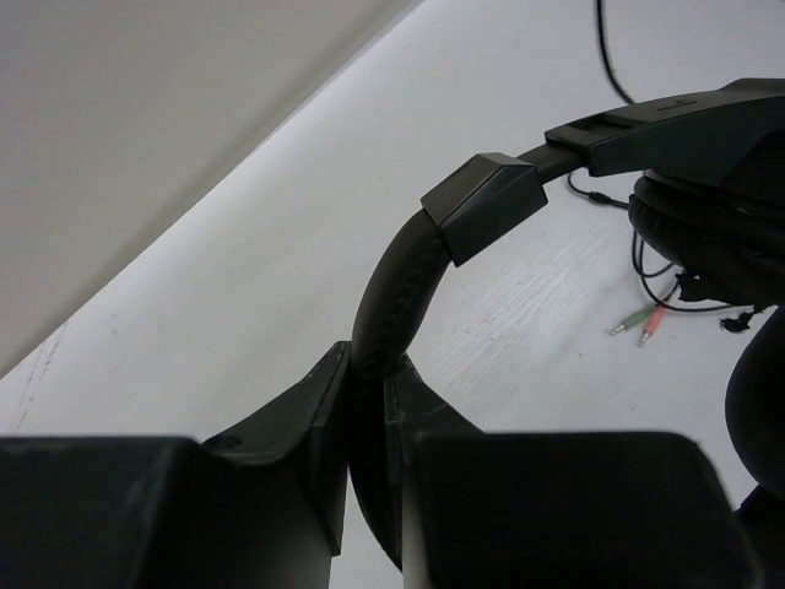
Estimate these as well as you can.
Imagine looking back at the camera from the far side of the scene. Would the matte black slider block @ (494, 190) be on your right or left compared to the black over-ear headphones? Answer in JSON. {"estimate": "right"}
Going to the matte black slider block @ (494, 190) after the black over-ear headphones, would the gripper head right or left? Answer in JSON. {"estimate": "left"}
